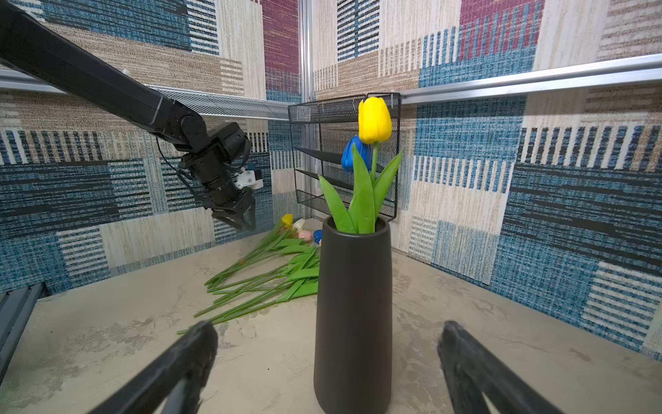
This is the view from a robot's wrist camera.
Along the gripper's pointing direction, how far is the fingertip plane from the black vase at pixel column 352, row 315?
9.7cm
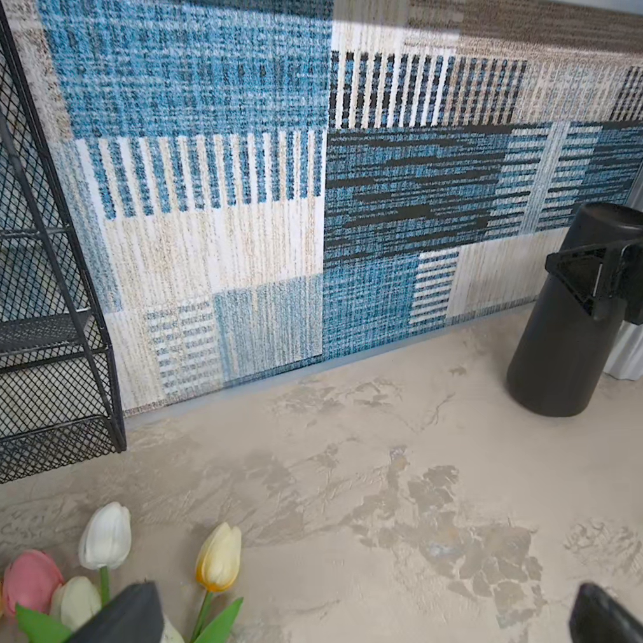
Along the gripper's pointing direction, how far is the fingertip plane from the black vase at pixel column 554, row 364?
36.0cm
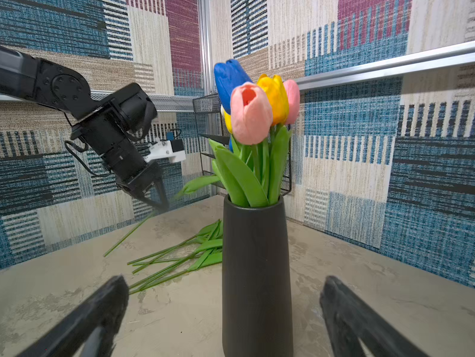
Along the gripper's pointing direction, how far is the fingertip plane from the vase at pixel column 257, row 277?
8.6cm
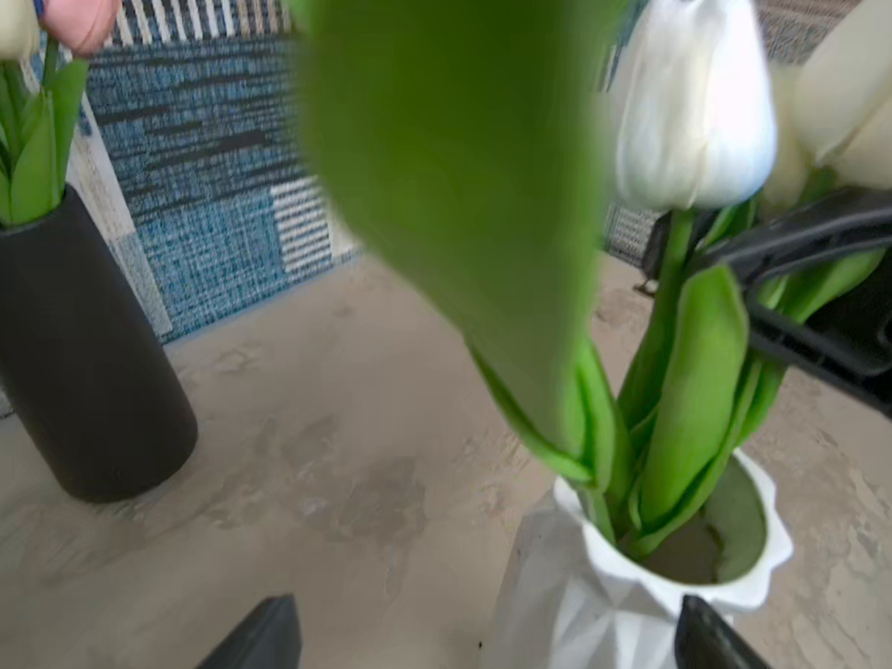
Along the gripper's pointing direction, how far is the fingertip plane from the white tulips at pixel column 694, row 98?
4.0cm
